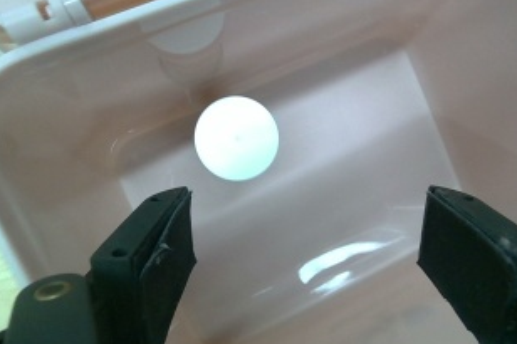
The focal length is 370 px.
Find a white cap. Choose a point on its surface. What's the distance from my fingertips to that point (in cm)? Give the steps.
Where the fingertips would meet: at (303, 212), depth ≈ 11.4 cm
White cap: at (237, 138), depth ≈ 17.2 cm
Ahead = object depth - fingertip depth = 17.2 - 11.4 = 5.8 cm
Right of the fingertips ≈ -2.6 cm
Down from the fingertips ≈ -3.1 cm
Total distance = √(ahead² + right² + down²) = √(5.8² + (-2.6)² + (-3.1)²) = 7.1 cm
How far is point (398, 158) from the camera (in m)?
0.246
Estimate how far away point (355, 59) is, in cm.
23.8
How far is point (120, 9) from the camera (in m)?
0.098
